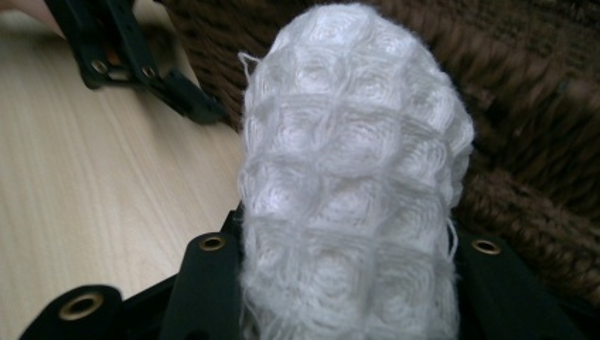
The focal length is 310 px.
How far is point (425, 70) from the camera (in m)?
0.070
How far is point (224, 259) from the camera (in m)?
0.069
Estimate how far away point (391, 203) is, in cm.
6.3
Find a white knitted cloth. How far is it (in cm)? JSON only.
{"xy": [358, 126], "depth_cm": 6.6}
